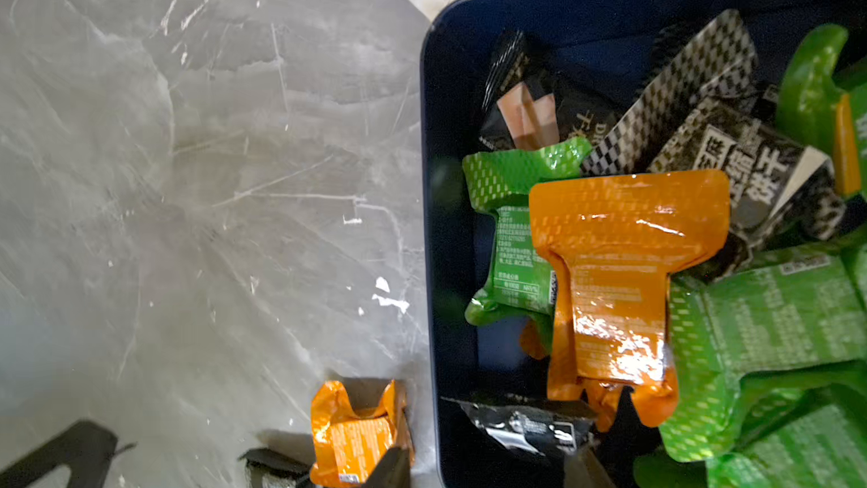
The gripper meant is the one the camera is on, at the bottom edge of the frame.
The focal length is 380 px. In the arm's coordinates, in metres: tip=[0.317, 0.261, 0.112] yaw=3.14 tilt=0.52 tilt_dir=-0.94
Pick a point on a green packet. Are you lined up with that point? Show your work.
Green packet: at (516, 292)
Going straight down, the gripper lands at: (540, 357)
Error right in the image ≈ -0.010 m
Error up in the image ≈ 0.029 m
Image right, in the arm's axes = (cos(yaw), sin(yaw)) = (cos(3.14), sin(3.14)) = (-1.000, 0.002)
Image up, in the arm's axes = (-sin(yaw), cos(yaw)) = (-0.002, -1.000)
Move = error right * image right + error up * image up = -0.010 * (-1.000, 0.002) + 0.029 * (-0.002, -1.000) = (0.010, -0.029) m
Target = tip + move = (0.317, 0.261) + (0.010, -0.029) = (0.327, 0.232) m
Length of the move = sqrt(0.010^2 + (-0.029)^2) = 0.031 m
Lined up (within 0.02 m)? 0.031 >= 0.02, so no
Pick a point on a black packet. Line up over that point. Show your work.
Black packet: at (542, 428)
Going straight down, the gripper lands at: (540, 357)
Error right in the image ≈ 0.008 m
Error up in the image ≈ -0.012 m
Image right, in the arm's axes = (cos(yaw), sin(yaw)) = (cos(3.14), sin(3.14)) = (-1.000, 0.002)
Image up, in the arm's axes = (-sin(yaw), cos(yaw)) = (-0.002, -1.000)
Move = error right * image right + error up * image up = 0.008 * (-1.000, 0.002) + (-0.012) * (-0.002, -1.000) = (-0.008, 0.012) m
Target = tip + move = (0.317, 0.261) + (-0.008, 0.012) = (0.309, 0.273) m
Length of the move = sqrt((-0.008)^2 + 0.012^2) = 0.014 m
Lined up to begin with (within 0.02 m)? 0.014 < 0.02, so yes
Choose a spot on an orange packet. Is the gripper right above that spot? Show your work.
Orange packet: at (353, 436)
Going straight down, the gripper lands at: (540, 357)
Error right in the image ≈ -0.105 m
Error up in the image ≈ -0.053 m
Image right, in the arm's axes = (cos(yaw), sin(yaw)) = (cos(3.14), sin(3.14)) = (-1.000, 0.002)
Image up, in the arm's axes = (-sin(yaw), cos(yaw)) = (-0.002, -1.000)
Move = error right * image right + error up * image up = -0.105 * (-1.000, 0.002) + (-0.053) * (-0.002, -1.000) = (0.105, 0.053) m
Target = tip + move = (0.317, 0.261) + (0.105, 0.053) = (0.422, 0.314) m
Length of the move = sqrt(0.105^2 + 0.053^2) = 0.118 m
Lined up (within 0.02 m)? 0.118 >= 0.02, so no
